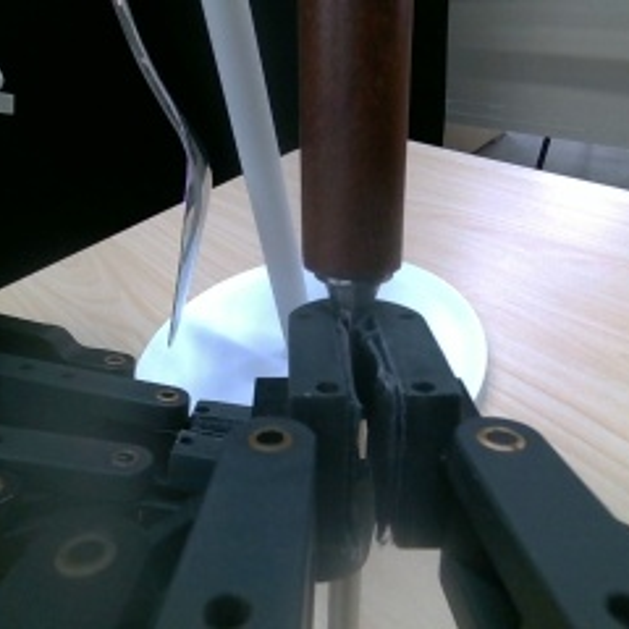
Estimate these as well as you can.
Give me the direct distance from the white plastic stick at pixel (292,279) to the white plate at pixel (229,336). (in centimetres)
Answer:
roughly 7.7 cm
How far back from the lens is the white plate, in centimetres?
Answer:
roughly 36.0 cm
